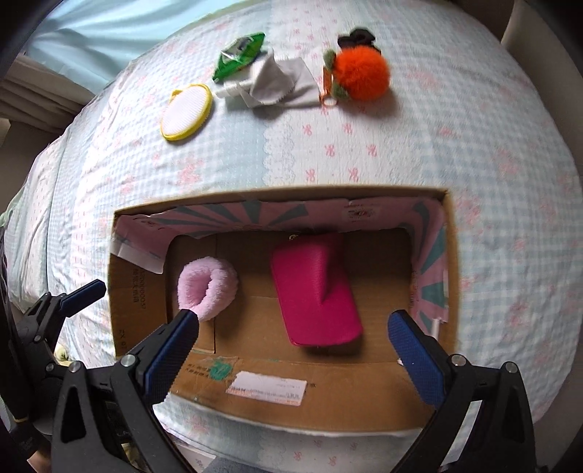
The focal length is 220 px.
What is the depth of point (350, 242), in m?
0.21
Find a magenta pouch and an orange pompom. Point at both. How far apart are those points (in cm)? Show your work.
Magenta pouch: pixel (315, 291), depth ≈ 17.6 cm
Orange pompom: pixel (360, 73), depth ≈ 17.9 cm
Difference in the image plane ≈ 23.2 cm
Depth difference = 17.9 − 17.6 = 0.3 cm
Distance = √(difference in the image plane² + depth difference²) = √(23.2² + 0.3²) = 23.2 cm
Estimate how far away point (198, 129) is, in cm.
28.3
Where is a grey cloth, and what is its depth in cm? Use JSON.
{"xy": [276, 85], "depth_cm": 22.9}
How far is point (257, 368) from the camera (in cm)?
19.4
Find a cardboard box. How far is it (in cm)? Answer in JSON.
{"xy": [276, 396], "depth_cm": 15.2}
